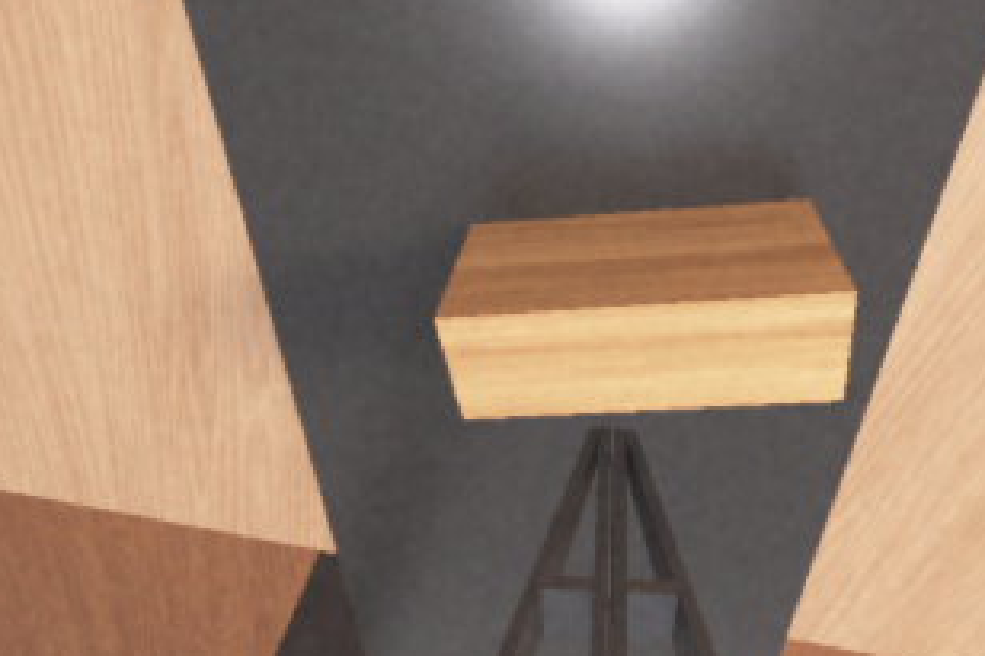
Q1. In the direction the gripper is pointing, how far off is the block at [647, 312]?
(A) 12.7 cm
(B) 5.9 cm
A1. B

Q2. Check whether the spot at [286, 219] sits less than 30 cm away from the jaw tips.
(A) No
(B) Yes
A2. B

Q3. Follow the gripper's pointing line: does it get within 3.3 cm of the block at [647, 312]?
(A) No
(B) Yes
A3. B

